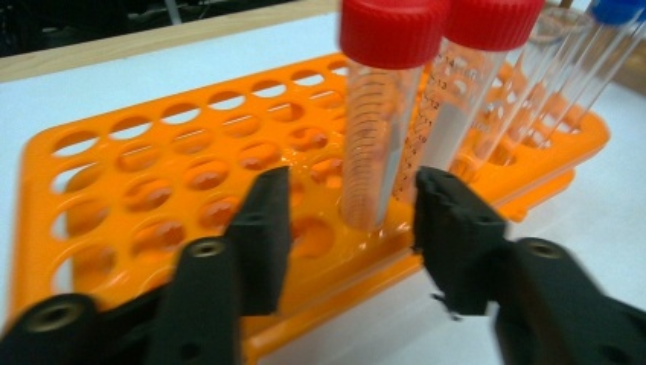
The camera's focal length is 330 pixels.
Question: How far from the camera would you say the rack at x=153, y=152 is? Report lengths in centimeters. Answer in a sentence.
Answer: The range from the camera to the rack at x=153, y=152 is 14.1 centimeters.

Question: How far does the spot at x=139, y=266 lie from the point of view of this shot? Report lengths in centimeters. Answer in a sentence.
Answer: The spot at x=139, y=266 lies at roughly 10.5 centimeters from the camera.

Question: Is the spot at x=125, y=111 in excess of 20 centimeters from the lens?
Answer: Nope.

